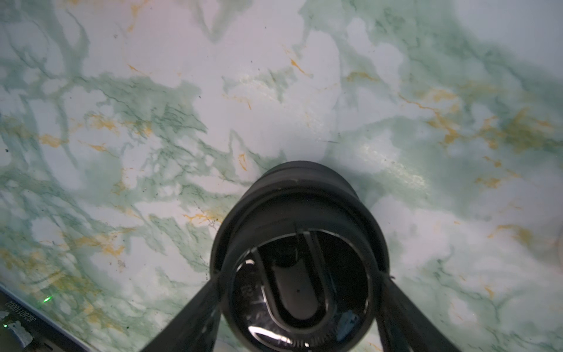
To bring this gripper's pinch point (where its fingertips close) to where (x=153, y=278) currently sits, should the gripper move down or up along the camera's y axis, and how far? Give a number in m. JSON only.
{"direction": "down", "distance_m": 0.052}

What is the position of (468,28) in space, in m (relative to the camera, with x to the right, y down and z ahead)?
(0.089, -0.069, 0.102)

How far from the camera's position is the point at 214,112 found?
0.465 feet

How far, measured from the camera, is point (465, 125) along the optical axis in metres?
0.113

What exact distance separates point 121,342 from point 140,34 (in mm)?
319

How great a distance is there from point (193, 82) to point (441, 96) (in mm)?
159

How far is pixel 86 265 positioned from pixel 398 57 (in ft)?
1.132

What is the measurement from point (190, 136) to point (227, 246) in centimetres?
9.4

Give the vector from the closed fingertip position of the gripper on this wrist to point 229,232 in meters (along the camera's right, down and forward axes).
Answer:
(-0.031, -0.022, 0.000)

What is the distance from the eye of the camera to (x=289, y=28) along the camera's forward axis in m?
0.119

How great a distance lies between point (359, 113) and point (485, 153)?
7.5 cm

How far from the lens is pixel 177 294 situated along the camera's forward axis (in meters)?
0.198

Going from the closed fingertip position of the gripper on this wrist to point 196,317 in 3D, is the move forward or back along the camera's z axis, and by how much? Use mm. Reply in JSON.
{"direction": "back", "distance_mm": 28}

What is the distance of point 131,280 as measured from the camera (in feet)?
0.679

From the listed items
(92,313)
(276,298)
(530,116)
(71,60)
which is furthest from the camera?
(92,313)

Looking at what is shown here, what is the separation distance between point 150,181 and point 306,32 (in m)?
0.166

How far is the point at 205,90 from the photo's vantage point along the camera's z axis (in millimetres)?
139

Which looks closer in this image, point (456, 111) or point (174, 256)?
point (456, 111)

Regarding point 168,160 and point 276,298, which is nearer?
point 276,298

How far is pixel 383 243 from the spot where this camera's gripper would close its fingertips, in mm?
46

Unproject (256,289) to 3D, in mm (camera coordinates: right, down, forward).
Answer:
(-17, 48, 84)

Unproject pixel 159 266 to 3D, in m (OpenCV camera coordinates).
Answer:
(-0.135, 0.088, 0.193)

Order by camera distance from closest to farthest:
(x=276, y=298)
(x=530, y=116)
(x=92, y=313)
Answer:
(x=276, y=298) < (x=530, y=116) < (x=92, y=313)

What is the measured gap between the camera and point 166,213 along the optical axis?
0.572ft

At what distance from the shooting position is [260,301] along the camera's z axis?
8.4 centimetres

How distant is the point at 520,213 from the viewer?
4.64 inches

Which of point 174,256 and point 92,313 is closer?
point 174,256
